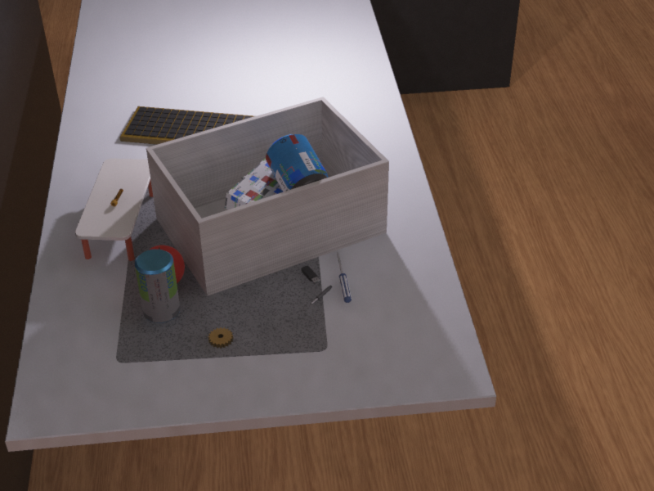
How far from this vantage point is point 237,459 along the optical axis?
7.493ft

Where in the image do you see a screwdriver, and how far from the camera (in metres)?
(344, 284), 1.823 metres

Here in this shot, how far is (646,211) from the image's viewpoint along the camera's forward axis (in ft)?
9.758

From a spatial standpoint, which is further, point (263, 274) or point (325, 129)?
point (325, 129)

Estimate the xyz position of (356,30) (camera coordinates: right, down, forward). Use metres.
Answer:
(0.076, -0.558, 2.601)

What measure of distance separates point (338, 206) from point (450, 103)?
1.698 metres

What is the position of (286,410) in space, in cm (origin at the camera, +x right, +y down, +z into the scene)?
(-6.5, 26.6, 161.3)

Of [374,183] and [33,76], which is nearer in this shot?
[374,183]

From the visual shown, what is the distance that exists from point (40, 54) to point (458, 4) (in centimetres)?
136.3

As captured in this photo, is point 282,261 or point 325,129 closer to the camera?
point 282,261

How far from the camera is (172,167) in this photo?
6.347 feet

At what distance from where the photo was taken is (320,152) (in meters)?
2.096

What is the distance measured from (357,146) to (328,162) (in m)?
0.166

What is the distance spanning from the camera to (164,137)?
7.212ft

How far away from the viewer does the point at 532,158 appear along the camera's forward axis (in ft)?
10.471

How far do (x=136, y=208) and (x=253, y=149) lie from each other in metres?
0.268

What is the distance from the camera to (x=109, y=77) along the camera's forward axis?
2430 millimetres

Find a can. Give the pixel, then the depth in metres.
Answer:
(157, 286), 1.708 metres

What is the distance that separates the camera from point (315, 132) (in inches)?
81.02
